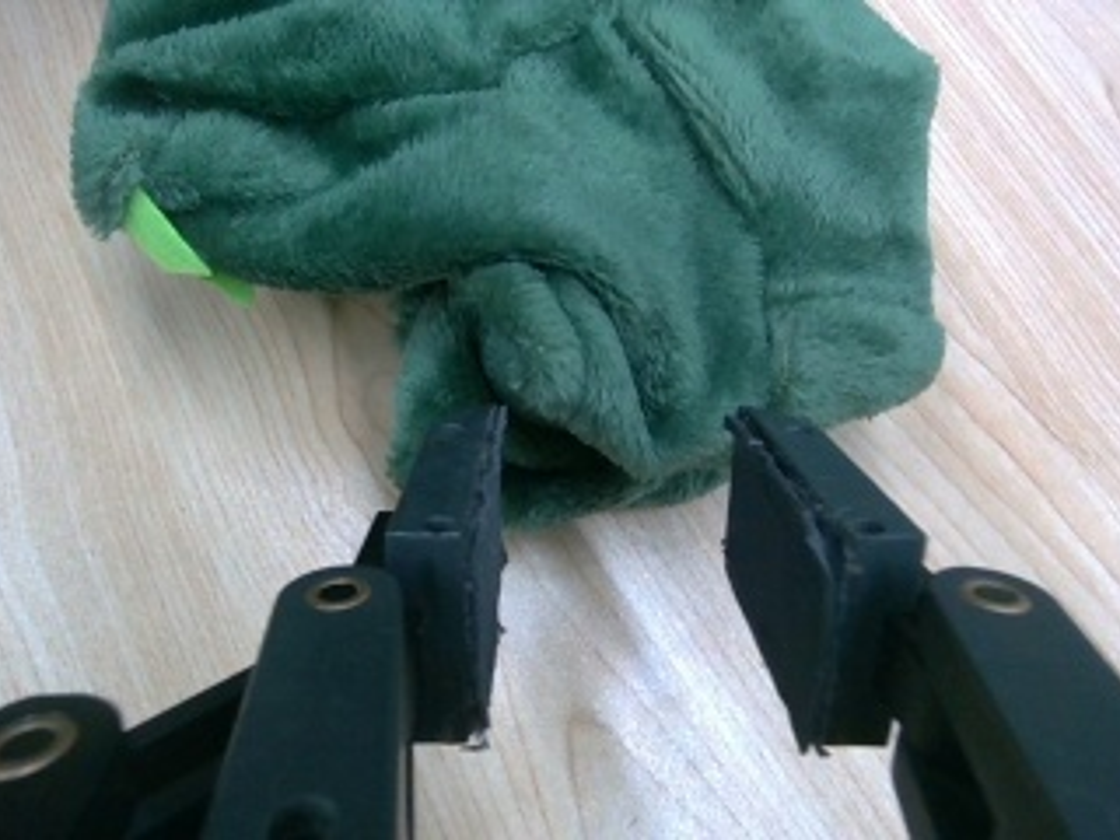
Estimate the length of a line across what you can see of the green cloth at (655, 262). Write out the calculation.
Physical size ≈ 12.3 cm
Endpoints: (201, 262), (929, 262)
Size in pixels = 929 − 201 = 728 px
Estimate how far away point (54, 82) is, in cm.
16.8
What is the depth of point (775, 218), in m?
0.122
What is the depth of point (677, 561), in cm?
15.1
